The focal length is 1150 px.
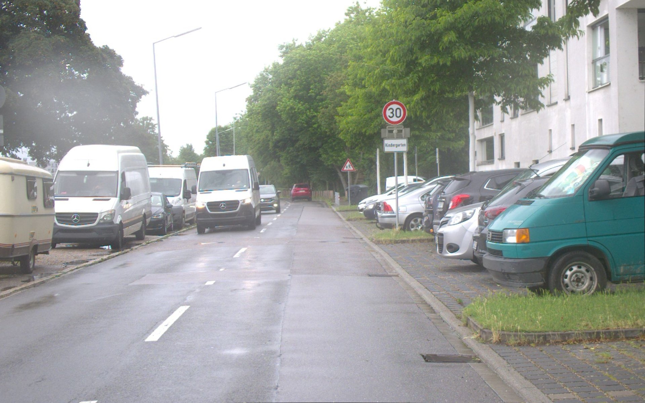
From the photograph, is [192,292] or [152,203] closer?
[192,292]

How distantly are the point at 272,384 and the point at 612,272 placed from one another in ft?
18.6

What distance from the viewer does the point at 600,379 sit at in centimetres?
848

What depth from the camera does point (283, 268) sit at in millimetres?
19625

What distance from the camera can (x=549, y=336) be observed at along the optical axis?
10253 mm

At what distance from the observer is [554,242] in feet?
41.9

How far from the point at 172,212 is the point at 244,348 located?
28888 millimetres

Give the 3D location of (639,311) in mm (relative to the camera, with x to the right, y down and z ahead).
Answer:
(3052, 1083, 11007)

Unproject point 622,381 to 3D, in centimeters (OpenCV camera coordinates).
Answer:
(217, 131, 829)

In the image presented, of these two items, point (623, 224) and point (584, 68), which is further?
point (584, 68)

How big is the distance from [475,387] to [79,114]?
62761 millimetres

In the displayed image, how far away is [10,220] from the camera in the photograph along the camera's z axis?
19.5m

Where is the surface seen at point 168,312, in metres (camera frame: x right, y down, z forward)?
(-1.72, 1.29, 13.00)

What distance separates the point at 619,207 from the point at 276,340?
4436 mm

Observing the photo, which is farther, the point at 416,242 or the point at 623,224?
the point at 416,242

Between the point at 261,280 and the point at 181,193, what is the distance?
27.7m

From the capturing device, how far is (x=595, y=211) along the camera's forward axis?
12769 millimetres

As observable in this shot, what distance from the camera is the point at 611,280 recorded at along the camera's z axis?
12758 mm

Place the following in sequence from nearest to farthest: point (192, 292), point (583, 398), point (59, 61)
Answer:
point (583, 398), point (192, 292), point (59, 61)

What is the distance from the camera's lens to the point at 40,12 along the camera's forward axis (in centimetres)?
6024

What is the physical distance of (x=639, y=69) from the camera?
118 ft

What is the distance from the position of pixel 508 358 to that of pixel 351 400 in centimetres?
230

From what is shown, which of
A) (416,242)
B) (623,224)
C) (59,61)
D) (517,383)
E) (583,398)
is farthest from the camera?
(59,61)
